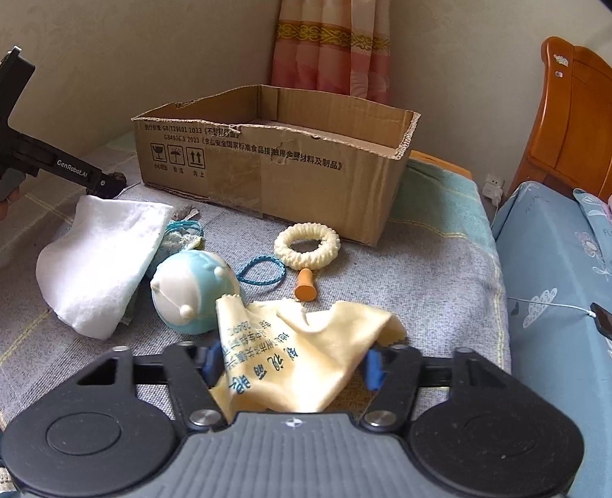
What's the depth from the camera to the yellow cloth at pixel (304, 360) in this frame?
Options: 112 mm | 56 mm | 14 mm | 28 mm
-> 112 mm
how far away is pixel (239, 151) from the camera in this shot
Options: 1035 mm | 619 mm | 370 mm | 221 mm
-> 221 mm
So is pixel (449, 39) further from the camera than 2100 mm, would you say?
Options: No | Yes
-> No
